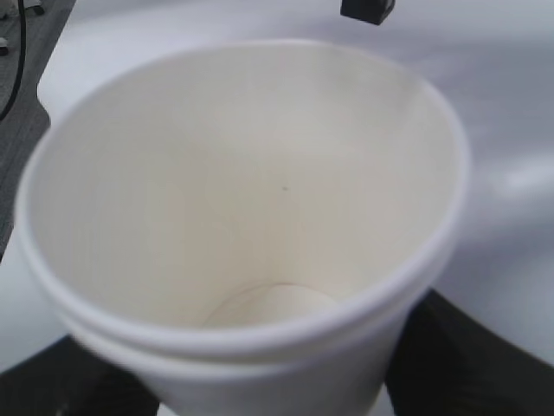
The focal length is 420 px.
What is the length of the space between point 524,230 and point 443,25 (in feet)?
0.593

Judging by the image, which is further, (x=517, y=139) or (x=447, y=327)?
(x=517, y=139)

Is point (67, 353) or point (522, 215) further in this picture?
point (522, 215)

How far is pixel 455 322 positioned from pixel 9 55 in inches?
81.25

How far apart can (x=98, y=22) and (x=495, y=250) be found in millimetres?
367

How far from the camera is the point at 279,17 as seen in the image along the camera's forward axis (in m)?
0.347

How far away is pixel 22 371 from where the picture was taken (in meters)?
0.070

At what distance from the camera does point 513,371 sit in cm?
6.9

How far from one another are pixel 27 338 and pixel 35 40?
1.985 m

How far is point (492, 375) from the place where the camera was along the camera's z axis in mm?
69

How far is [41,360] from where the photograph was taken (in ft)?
0.239

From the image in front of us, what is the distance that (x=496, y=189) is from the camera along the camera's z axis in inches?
7.97

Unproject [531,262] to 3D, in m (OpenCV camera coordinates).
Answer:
(0.103, 0.029, 0.175)

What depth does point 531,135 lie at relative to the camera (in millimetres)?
221

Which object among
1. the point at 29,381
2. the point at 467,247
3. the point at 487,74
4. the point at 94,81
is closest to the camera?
the point at 29,381

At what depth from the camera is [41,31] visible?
1855mm

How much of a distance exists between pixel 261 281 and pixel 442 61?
0.200 meters

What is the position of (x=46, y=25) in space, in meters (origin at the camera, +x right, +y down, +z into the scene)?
(-1.026, -0.735, 1.889)

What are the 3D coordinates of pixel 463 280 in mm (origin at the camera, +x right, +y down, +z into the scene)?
(76, 36, 175)

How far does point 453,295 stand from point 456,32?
0.203m

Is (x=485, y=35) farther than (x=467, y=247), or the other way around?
(x=485, y=35)

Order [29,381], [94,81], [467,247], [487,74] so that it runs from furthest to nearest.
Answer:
[94,81] > [487,74] > [467,247] > [29,381]

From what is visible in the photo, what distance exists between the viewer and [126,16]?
38.2 centimetres
